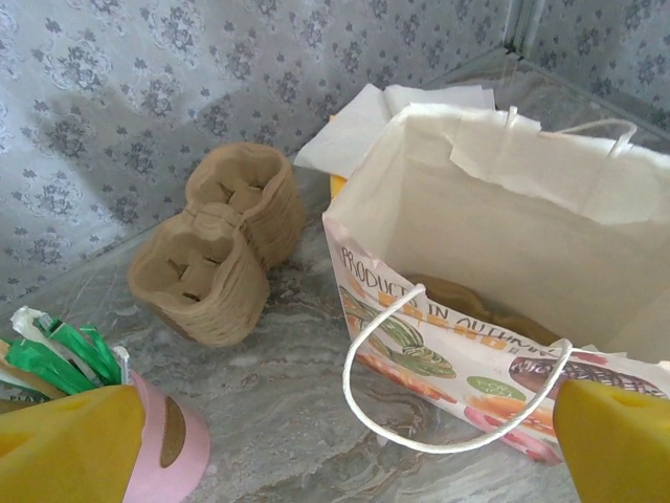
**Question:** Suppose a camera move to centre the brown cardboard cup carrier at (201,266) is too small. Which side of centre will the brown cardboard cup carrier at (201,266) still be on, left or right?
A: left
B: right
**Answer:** A: left

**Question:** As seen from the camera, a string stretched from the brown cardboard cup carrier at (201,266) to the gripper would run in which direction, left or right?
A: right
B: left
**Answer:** A: right

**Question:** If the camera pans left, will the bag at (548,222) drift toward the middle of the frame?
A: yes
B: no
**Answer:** B: no

